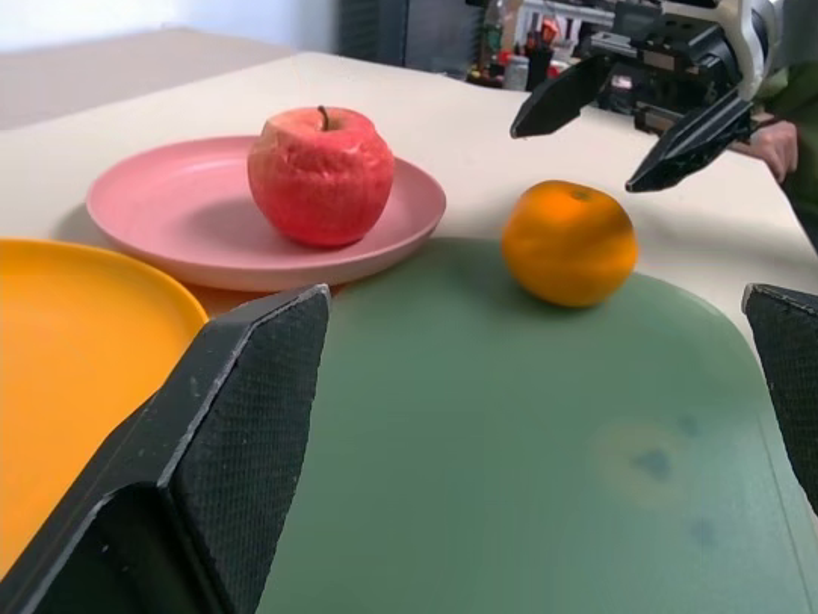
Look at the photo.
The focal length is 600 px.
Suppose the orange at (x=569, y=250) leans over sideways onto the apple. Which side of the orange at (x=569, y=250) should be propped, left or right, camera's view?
left
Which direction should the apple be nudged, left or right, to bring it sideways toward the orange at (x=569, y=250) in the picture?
right
